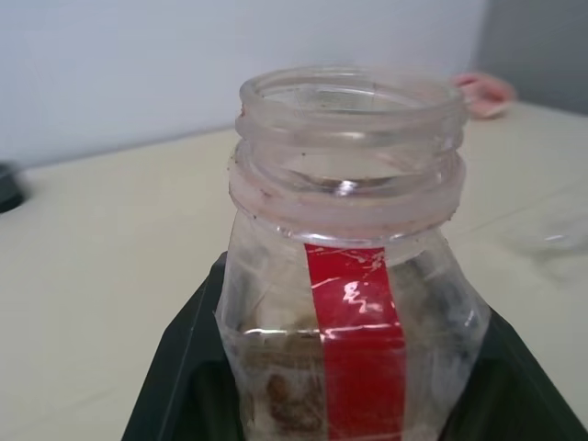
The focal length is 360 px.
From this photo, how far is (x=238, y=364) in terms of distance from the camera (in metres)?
0.06

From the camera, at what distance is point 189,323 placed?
0.07 metres

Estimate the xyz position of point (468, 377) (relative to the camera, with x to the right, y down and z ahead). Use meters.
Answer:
(0.032, 0.028, 0.065)

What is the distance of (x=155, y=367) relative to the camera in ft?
0.20

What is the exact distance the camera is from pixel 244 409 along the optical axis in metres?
0.06

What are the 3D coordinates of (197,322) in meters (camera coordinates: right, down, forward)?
(-0.018, 0.018, 0.067)

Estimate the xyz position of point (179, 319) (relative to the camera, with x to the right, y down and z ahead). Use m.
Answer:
(-0.022, 0.018, 0.069)

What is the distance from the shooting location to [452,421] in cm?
6.5

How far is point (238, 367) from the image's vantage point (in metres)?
0.06

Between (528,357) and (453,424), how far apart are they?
0.02 metres

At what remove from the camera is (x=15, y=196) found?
0.38 metres

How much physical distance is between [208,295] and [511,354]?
0.188ft

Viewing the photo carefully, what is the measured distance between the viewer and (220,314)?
0.07 m

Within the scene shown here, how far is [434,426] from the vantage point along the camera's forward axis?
0.07 meters
